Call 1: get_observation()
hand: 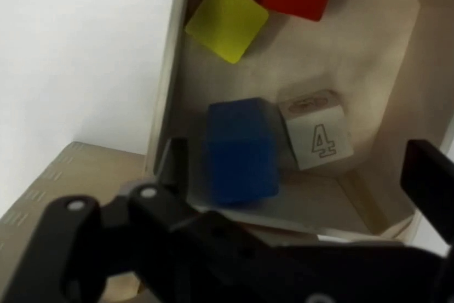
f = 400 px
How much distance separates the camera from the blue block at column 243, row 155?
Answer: Maybe 18.2 cm.
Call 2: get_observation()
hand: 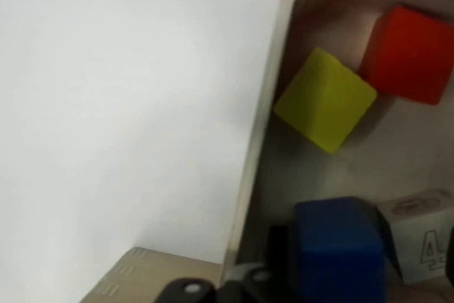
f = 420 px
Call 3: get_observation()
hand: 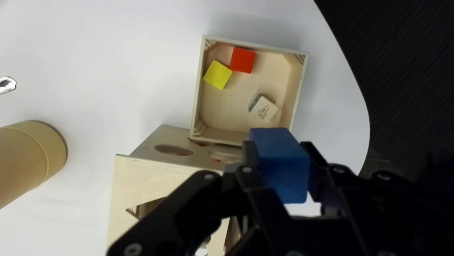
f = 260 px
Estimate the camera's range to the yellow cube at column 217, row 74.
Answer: 35.0 cm, roughly.
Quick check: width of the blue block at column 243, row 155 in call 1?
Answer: Best guess: 3.5 cm.
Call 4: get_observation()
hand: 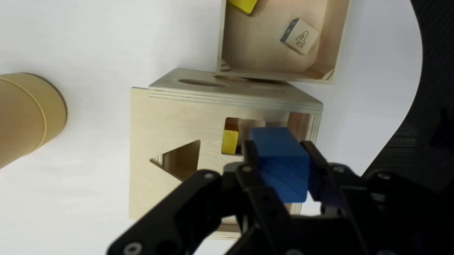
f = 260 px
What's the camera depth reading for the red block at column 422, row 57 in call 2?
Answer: It's about 15.9 cm away.
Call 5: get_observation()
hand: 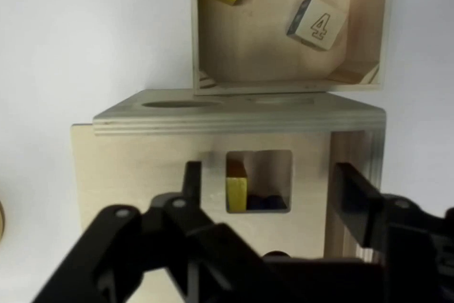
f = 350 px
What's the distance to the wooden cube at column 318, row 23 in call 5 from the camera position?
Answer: About 26.7 cm from the camera.
